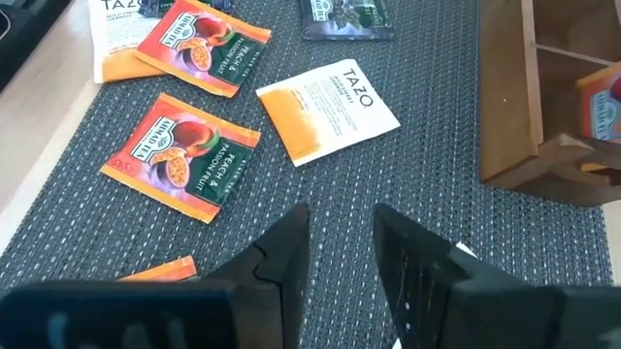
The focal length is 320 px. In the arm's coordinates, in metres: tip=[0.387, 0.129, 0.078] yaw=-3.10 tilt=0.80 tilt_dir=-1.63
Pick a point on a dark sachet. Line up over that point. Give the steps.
Dark sachet: pixel (337, 19)
Where the gripper would land: (314, 265)
Offset right in the image ≈ 0.019 m
Offset up in the image ≈ 0.195 m
Image right, in the arm's axes = (cos(yaw), sin(yaw)) = (cos(-3.10), sin(-3.10)) = (-0.999, -0.042)
Image up, in the arm's axes = (-sin(yaw), cos(yaw)) = (0.042, -0.999)
Move = offset right × image right + offset up × image up = 0.019 × (-0.999, -0.042) + 0.195 × (0.042, -0.999) = (-0.011, -0.196) m
Goal = tip + move = (0.387, 0.129) + (-0.011, -0.196) = (0.376, -0.067) m
Length of the move = √((-0.011)² + (-0.196)²) = 0.196 m
Lined up to begin with (within 0.02 m)? 0.196 ≥ 0.02, so no
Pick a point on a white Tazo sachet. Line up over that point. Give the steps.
White Tazo sachet: pixel (328, 111)
Where the gripper would land: (314, 265)
Offset right in the image ≈ 0.010 m
Offset up in the image ≈ 0.105 m
Image right, in the arm's axes = (cos(yaw), sin(yaw)) = (cos(-3.10), sin(-3.10)) = (-0.999, -0.042)
Image up, in the arm's axes = (-sin(yaw), cos(yaw)) = (0.042, -0.999)
Move = offset right × image right + offset up × image up = 0.010 × (-0.999, -0.042) + 0.105 × (0.042, -0.999) = (-0.006, -0.105) m
Goal = tip + move = (0.387, 0.129) + (-0.006, -0.105) = (0.381, 0.024) m
Length of the move = √((-0.006)² + (-0.105)²) = 0.105 m
Lined up to begin with (within 0.02 m)? 0.105 ≥ 0.02, so no
